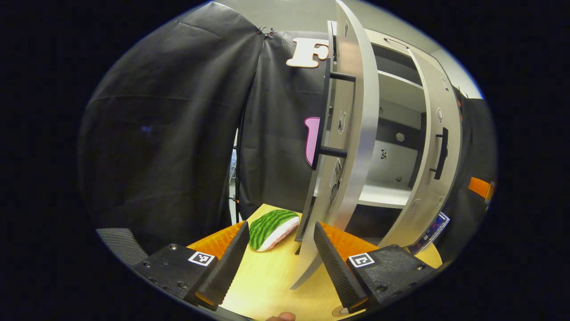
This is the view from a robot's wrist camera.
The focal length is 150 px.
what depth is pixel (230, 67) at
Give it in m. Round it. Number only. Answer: 0.48
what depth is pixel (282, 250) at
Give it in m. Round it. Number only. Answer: 0.44
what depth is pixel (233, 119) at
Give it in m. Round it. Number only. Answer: 0.62
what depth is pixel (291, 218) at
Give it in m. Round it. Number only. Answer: 0.53
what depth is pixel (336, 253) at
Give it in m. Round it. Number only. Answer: 0.07
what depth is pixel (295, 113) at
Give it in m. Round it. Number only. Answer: 0.71
